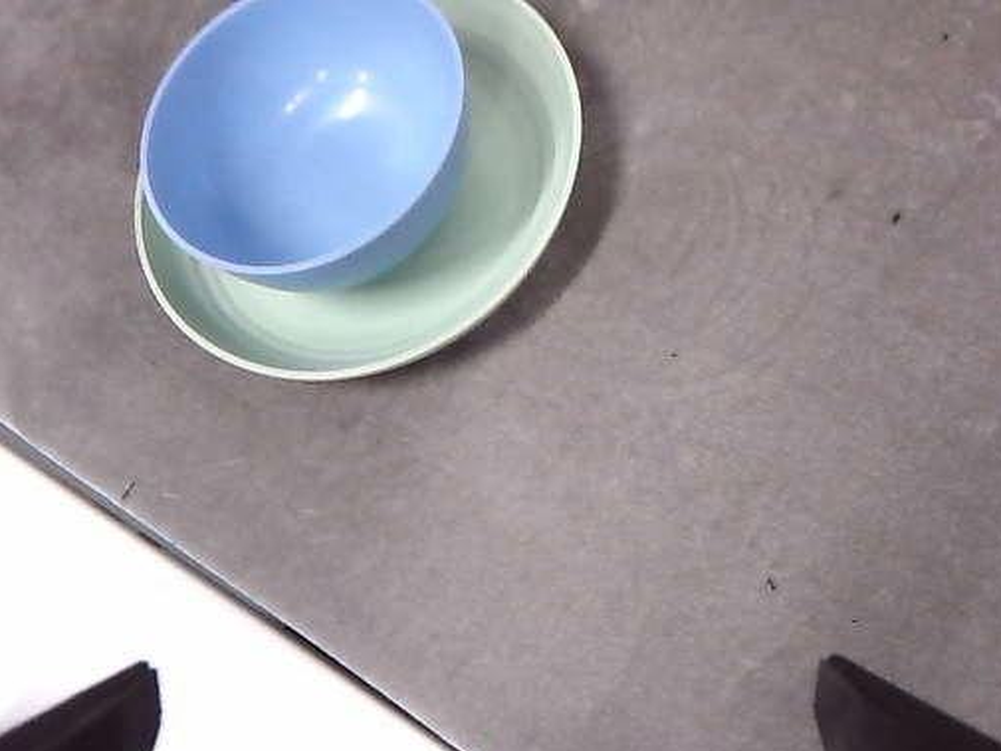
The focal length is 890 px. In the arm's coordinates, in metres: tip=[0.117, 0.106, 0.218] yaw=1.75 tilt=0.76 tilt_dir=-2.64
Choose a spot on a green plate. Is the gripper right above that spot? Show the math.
Green plate: pixel (359, 331)
Where the gripper would land: (657, 749)
Error right in the image ≈ -0.114 m
Error up in the image ≈ 0.169 m
Image right, in the arm's axes = (cos(yaw), sin(yaw)) = (cos(1.75), sin(1.75)) = (-0.178, 0.984)
Image up, in the arm's axes = (-sin(yaw), cos(yaw)) = (-0.984, -0.178)
Move = error right × image right + error up × image up = -0.114 × (-0.178, 0.984) + 0.169 × (-0.984, -0.178) = (-0.146, -0.142) m
New position = tip + move = (0.117, 0.106) + (-0.146, -0.142) = (-0.029, -0.036) m
Distance to move = √((-0.146)² + (-0.142)²) = 0.204 m
Lined up (within 0.02 m)? 0.204 ≥ 0.02, so no
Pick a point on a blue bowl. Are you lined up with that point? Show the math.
Blue bowl: pixel (302, 139)
Where the gripper would land: (657, 749)
Error right in the image ≈ -0.139 m
Error up in the image ≈ 0.260 m
Image right, in the arm's axes = (cos(yaw), sin(yaw)) = (cos(1.75), sin(1.75)) = (-0.178, 0.984)
Image up, in the arm's axes = (-sin(yaw), cos(yaw)) = (-0.984, -0.178)
Move = error right × image right + error up × image up = -0.139 × (-0.178, 0.984) + 0.260 × (-0.984, -0.178) = (-0.231, -0.183) m
New position = tip + move = (0.117, 0.106) + (-0.231, -0.183) = (-0.114, -0.077) m
Distance to move = √((-0.231)² + (-0.183)²) = 0.295 m
Lined up (within 0.02 m)? 0.295 ≥ 0.02, so no
